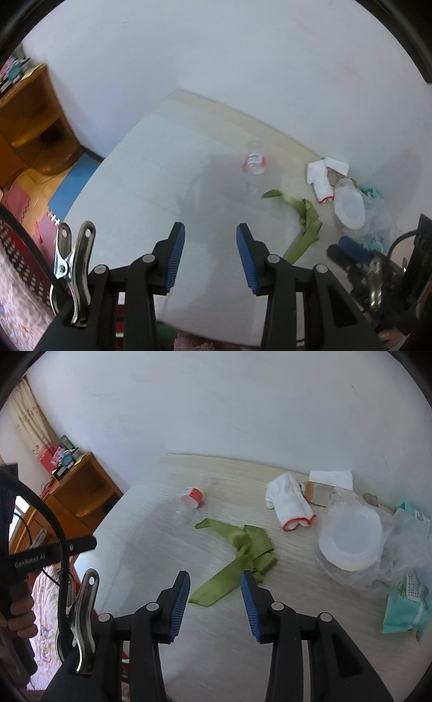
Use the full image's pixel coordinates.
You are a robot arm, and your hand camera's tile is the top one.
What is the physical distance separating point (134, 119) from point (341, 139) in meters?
0.61

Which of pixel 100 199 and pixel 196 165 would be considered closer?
pixel 100 199

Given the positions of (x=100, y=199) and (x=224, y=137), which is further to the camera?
(x=224, y=137)

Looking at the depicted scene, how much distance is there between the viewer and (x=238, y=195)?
0.24 metres

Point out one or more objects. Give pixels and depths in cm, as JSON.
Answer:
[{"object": "green strip", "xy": [302, 218], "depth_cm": 23.8}, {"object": "pale counter", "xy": [151, 173], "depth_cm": 23.5}]

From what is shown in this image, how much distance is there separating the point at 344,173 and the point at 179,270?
1.322 ft

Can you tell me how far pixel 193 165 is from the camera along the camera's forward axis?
0.25 metres

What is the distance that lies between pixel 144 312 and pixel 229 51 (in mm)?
351

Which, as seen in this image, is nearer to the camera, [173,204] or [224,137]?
[173,204]

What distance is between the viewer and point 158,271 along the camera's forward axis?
0.231ft

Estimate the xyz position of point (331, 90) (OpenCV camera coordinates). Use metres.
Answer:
(0.224, -0.170, 0.202)

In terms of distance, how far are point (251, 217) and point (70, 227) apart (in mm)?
270

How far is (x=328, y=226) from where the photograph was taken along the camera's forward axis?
9.78 inches

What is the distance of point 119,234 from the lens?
0.19 meters

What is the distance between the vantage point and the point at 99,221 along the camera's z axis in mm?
187

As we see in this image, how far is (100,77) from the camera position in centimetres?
37.2

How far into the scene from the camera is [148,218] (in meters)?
0.20

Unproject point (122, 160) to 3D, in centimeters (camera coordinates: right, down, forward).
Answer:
(-13.6, -3.7, 23.4)
